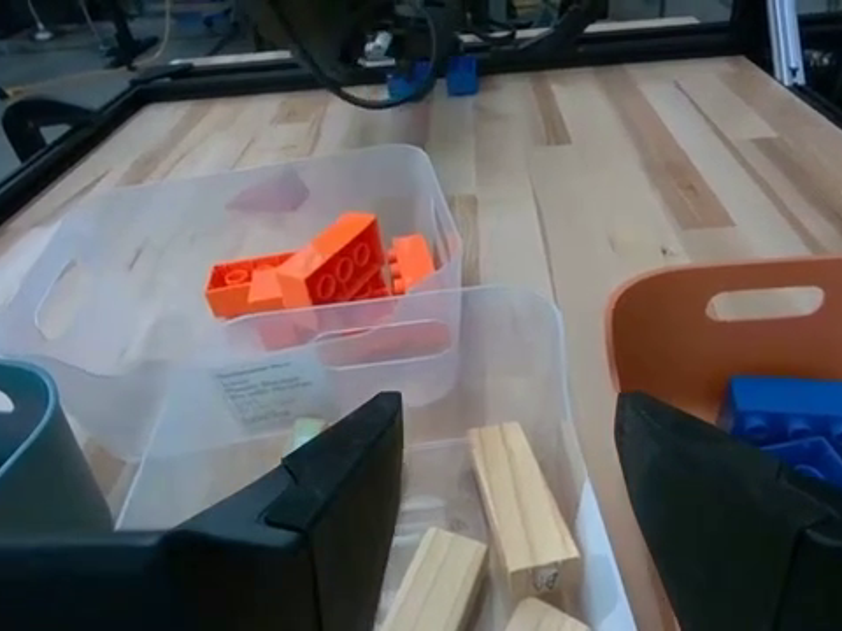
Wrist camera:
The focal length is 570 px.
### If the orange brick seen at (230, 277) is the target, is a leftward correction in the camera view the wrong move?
no

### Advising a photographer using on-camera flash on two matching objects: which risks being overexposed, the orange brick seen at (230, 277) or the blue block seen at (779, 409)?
the blue block

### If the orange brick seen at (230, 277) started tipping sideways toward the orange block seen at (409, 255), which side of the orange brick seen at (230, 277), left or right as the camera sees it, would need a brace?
right

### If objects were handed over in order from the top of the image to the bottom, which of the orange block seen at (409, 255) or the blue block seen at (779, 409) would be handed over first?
the orange block

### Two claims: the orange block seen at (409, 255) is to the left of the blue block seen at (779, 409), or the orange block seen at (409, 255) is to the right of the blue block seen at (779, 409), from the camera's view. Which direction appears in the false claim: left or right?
right

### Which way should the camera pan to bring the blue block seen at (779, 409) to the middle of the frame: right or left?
right

